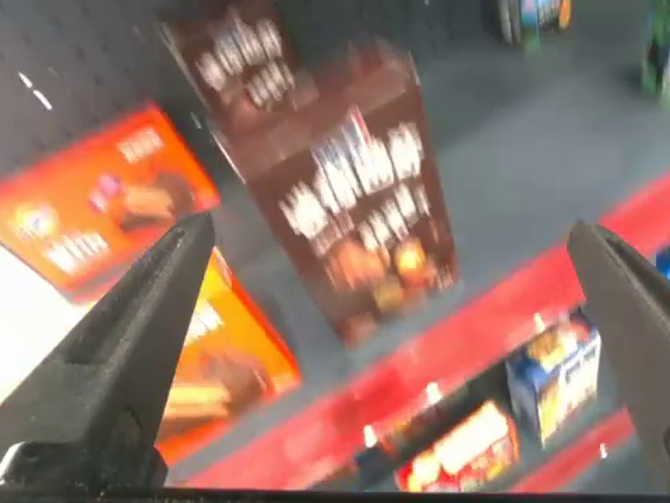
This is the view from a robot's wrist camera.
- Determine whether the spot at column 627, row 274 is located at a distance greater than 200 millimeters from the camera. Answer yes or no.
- No.
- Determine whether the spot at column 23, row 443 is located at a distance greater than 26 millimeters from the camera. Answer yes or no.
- Yes.
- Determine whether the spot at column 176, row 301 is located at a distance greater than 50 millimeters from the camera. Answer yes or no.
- Yes.
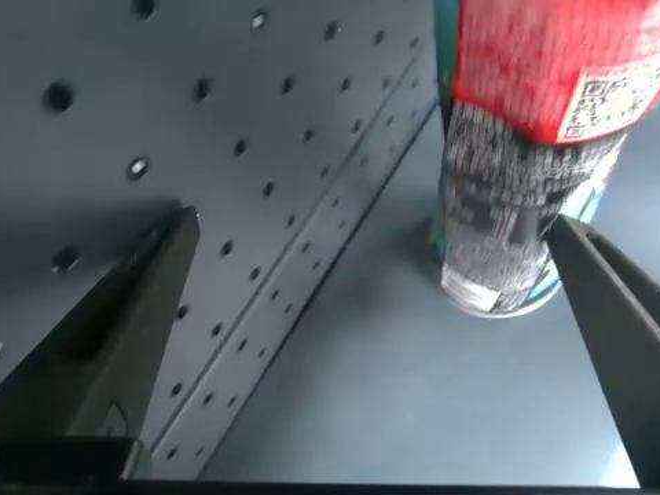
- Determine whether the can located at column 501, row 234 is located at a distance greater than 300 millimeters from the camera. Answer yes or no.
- No.
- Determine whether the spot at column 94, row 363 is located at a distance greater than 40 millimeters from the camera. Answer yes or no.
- Yes.
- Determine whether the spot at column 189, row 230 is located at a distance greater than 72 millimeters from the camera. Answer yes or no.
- Yes.
